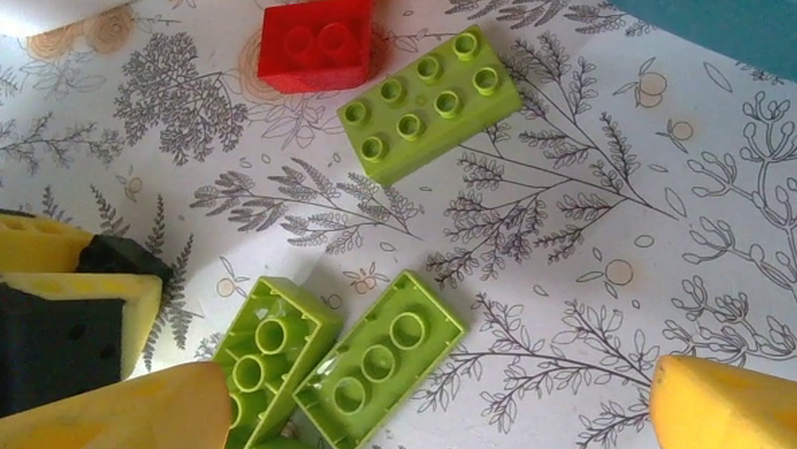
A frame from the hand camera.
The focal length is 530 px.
**If you widened the canvas to add room next to the lime-green lego near (x=407, y=331) on the side away from the lime-green brick near (x=285, y=328), which edge would you extend, left or right?**
Right.

**Seen by the camera, which item is not farther right, the lime-green lego near (x=407, y=331) or the lime-green brick near (x=285, y=328)?**
The lime-green brick.

